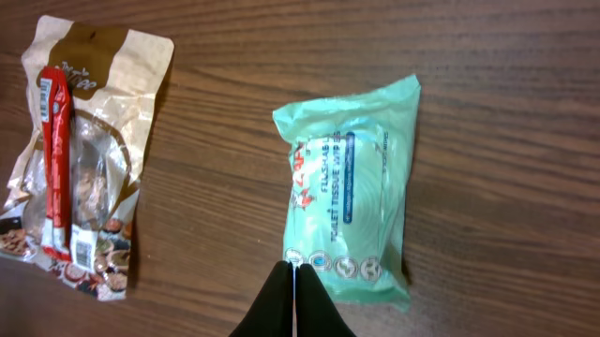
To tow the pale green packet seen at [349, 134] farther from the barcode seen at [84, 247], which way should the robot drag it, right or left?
right

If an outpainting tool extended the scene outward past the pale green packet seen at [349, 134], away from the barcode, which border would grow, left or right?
right

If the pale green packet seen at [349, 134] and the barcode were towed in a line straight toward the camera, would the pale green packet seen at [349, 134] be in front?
yes

